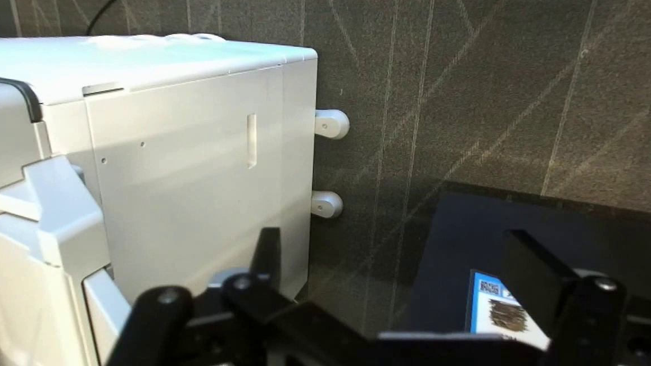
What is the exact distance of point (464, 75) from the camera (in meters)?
0.940

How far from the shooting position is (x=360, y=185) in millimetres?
1122

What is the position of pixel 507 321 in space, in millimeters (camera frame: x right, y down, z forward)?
(229, 175, 527)

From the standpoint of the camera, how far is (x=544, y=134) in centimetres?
92.2

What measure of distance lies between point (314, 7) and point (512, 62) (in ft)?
1.546

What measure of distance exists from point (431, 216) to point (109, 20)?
1105 millimetres

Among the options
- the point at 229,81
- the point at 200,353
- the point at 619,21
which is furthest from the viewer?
the point at 619,21

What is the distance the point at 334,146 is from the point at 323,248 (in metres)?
0.319

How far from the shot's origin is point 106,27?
1.246 m

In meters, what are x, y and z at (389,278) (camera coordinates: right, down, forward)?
(0.183, 0.271, 1.180)

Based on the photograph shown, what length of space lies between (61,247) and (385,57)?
85.0 centimetres

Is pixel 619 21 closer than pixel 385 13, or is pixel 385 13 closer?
pixel 619 21

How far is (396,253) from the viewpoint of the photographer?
45.15 inches

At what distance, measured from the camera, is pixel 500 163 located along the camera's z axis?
976mm

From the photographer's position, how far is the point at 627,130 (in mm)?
867

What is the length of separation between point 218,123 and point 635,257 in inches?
28.98

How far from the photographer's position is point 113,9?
1214 millimetres

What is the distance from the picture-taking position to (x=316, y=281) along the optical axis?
1280mm

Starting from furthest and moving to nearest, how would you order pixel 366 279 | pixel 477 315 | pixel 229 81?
pixel 366 279 → pixel 229 81 → pixel 477 315

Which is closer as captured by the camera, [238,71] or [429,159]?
[238,71]

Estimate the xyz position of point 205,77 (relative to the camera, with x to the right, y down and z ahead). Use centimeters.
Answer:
(-18.3, -16.1, 62.6)

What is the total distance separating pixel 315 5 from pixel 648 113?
0.749m

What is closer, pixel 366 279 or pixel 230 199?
pixel 230 199
